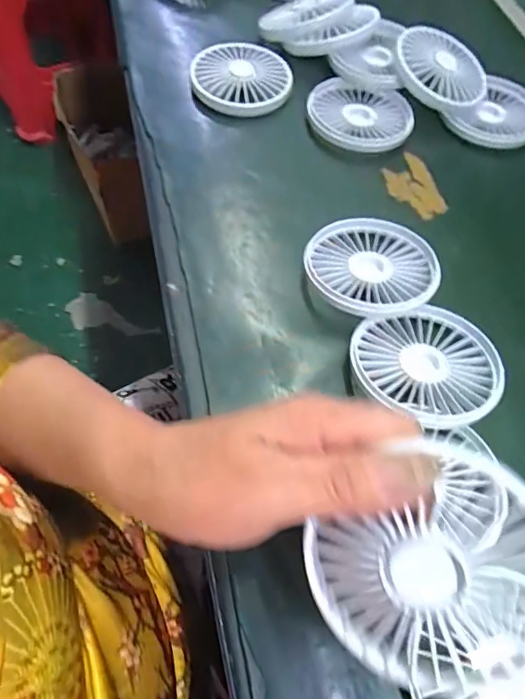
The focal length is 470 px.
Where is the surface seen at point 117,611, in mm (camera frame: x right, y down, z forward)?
(-82, 148, 266)

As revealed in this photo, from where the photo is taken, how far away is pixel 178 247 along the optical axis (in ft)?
1.101

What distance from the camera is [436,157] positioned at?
40.5 centimetres

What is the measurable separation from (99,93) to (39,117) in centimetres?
20.3

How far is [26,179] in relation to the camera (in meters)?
1.279

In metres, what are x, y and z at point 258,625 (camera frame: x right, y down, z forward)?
(-0.002, 0.137, 0.233)

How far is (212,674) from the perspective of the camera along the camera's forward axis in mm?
388

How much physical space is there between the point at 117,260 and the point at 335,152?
33.30 inches

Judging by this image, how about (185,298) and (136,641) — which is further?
(185,298)

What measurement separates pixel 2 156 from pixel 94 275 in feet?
1.604

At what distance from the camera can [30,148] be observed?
130.3cm

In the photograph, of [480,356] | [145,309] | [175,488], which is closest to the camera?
[175,488]

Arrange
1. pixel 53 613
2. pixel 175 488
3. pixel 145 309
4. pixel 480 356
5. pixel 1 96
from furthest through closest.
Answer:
pixel 1 96, pixel 145 309, pixel 480 356, pixel 53 613, pixel 175 488

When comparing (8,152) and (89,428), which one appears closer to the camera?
(89,428)

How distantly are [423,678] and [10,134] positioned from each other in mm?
1538

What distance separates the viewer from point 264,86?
0.412 m

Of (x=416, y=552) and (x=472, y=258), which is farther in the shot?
(x=472, y=258)

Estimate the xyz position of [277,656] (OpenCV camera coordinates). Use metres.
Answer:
(0.007, 0.148, 0.226)

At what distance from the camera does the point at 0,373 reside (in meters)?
0.248

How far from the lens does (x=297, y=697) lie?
21.7 cm

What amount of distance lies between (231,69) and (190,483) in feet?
1.280

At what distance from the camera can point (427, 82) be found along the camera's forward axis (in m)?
0.401

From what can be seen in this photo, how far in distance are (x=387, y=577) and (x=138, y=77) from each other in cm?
43.8
